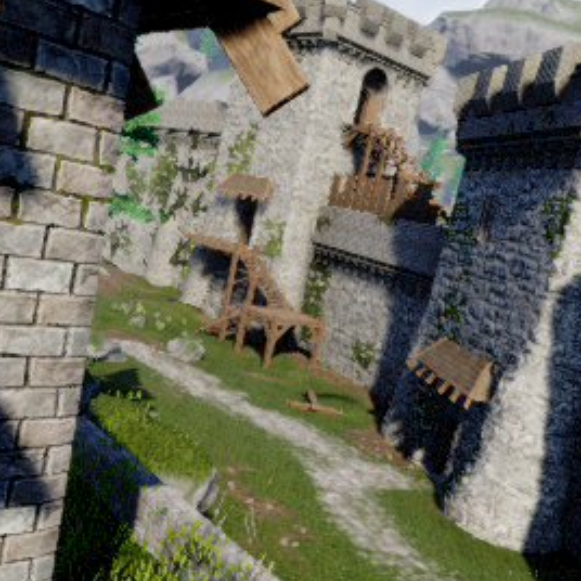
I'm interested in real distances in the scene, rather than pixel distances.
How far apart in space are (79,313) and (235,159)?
4869 centimetres

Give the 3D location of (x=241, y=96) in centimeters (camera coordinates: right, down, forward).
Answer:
(-363, -1393, 5167)

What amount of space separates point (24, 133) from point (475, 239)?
2756 cm

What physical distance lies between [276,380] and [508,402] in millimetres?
17607

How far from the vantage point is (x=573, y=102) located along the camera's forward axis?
2411 cm

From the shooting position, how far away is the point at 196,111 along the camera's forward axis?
6047 cm

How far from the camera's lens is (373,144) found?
49565mm

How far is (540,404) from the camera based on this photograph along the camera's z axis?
78.5ft

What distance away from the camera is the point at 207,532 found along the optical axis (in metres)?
9.91

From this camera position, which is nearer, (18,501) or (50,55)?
(50,55)

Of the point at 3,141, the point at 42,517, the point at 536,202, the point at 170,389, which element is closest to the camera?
the point at 3,141

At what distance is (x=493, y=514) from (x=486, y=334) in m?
6.94

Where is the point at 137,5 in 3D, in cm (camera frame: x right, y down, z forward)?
(-84, -153, 388)

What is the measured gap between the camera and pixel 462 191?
105ft

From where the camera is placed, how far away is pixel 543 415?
943 inches

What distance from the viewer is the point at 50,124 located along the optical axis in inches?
144

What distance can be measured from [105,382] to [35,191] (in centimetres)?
2897

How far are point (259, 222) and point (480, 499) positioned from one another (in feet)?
94.4

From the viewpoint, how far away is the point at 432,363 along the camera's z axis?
97.7 ft

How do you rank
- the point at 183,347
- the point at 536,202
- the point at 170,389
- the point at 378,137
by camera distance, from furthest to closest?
the point at 378,137
the point at 183,347
the point at 170,389
the point at 536,202

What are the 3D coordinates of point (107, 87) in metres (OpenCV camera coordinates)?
(-1.00, -1.09, 3.82)

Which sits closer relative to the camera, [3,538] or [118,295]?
[3,538]

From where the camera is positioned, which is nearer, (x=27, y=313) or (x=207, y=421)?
(x=27, y=313)
